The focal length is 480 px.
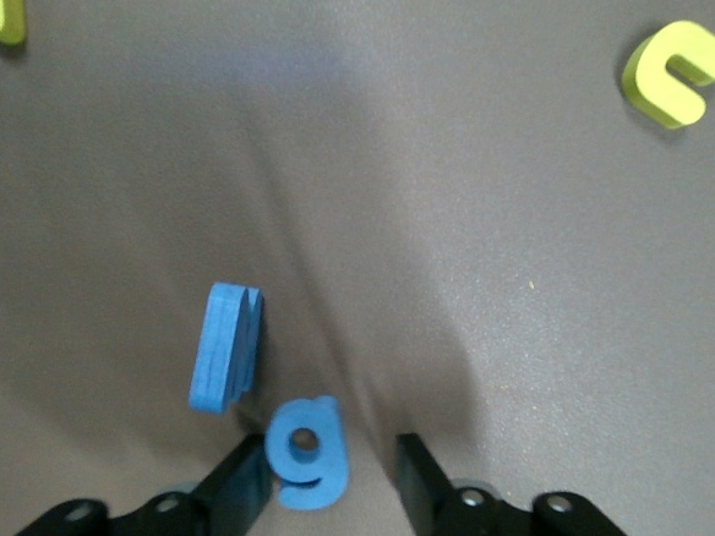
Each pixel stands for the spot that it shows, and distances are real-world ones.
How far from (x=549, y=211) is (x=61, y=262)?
0.15m

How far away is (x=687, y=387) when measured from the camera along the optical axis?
0.15 metres

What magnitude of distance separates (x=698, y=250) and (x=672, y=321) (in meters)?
0.02

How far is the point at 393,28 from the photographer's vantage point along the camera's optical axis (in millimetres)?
137

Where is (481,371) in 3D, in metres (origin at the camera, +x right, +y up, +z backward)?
(0.039, -0.032, -0.146)

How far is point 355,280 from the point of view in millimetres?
144

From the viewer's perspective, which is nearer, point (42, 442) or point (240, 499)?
point (240, 499)

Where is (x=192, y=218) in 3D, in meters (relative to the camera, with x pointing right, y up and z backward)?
(-0.049, 0.015, -0.142)

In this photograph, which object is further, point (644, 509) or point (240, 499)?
point (644, 509)

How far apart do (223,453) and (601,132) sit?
152 mm

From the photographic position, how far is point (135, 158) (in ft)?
0.46

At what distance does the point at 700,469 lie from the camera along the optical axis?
148 millimetres

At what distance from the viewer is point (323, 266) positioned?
0.14m

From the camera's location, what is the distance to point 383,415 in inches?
5.80

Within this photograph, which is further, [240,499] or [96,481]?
[96,481]

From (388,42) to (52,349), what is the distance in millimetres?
138

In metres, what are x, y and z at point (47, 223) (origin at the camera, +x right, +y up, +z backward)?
(-0.093, 0.013, -0.143)

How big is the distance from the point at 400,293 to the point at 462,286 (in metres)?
0.02

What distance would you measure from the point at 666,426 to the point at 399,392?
0.09 metres

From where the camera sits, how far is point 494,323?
144 mm

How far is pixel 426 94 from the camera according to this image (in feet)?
0.46
